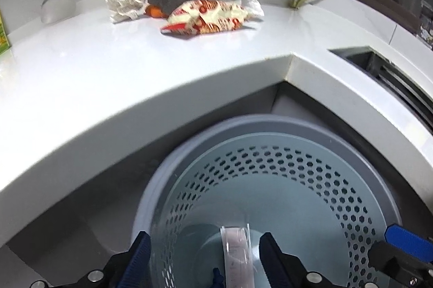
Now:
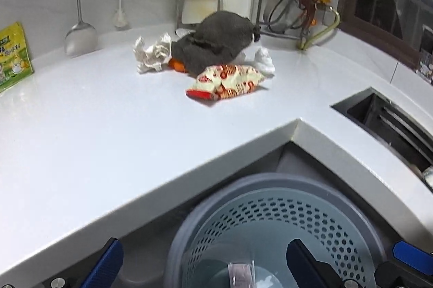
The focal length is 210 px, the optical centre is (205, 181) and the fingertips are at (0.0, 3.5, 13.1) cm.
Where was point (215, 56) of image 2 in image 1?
out of view
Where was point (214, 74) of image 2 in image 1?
[191, 6]
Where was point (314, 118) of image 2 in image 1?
[310, 57]
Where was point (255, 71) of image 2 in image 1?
[240, 8]
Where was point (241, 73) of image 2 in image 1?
[224, 9]
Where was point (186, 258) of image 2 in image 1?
[161, 217]
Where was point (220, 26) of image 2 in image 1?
out of view
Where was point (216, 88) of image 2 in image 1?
[194, 21]
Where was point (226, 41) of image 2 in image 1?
out of view
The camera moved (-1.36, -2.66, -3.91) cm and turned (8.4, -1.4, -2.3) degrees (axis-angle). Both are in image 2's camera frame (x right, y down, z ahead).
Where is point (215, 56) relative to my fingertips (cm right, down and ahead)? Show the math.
Match in image 1: out of view, so can't triangulate
Estimated depth ~ 24.3 cm
Right of the camera ~ 1.4 cm
Down from the camera ~ -16.6 cm
Offset = (right, down, depth) - fingertips = (1.4, -16.6, 24.3) - (0.0, 3.5, 13.1) = (1.4, -20.1, 11.2) cm
Would closing now pinch that exact spot? no
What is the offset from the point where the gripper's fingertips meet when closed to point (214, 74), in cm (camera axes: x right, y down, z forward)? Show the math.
Match in image 1: (191, 6)
Lens distortion: too large to triangulate
Estimated depth ~ 21.9 cm
Right of the camera ~ 1.0 cm
Down from the camera ~ -12.4 cm
Offset = (right, down, depth) - fingertips = (1.0, -12.4, 21.9) - (0.0, 3.5, 13.1) = (1.0, -15.9, 8.8) cm
Would closing now pinch that exact spot? no
